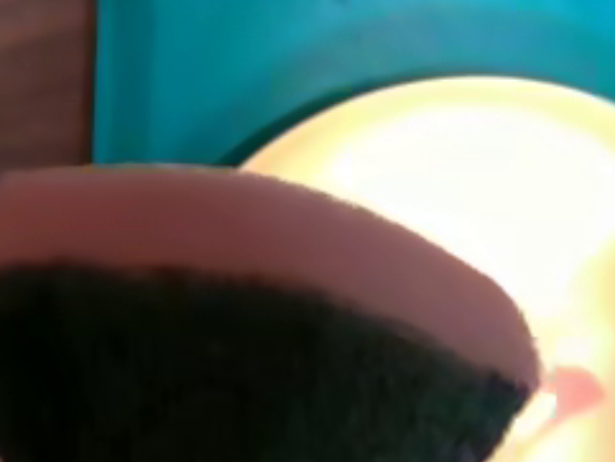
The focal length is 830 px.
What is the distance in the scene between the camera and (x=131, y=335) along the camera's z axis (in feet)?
0.24

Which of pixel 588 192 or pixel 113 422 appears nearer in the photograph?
pixel 113 422

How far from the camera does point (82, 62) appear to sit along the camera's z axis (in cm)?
24.1

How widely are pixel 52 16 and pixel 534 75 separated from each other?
140mm

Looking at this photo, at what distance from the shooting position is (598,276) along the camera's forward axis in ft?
0.87

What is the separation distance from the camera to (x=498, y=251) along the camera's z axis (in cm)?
26.1

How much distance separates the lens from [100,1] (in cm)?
22.6

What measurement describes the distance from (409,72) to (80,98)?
3.78 inches

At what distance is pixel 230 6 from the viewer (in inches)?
9.46

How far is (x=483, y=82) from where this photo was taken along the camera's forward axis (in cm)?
24.9

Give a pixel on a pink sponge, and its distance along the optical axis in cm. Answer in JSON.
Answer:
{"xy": [230, 396], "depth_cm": 7.4}

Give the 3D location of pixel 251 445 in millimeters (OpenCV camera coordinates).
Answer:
(-5, 19, 73)

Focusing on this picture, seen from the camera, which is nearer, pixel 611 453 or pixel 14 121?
pixel 14 121

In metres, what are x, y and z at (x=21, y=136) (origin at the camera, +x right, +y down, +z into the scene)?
(-0.086, -0.029, 0.244)

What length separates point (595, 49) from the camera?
25.3 centimetres

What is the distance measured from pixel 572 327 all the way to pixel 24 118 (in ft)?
0.59

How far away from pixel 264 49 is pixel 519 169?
8.3 cm
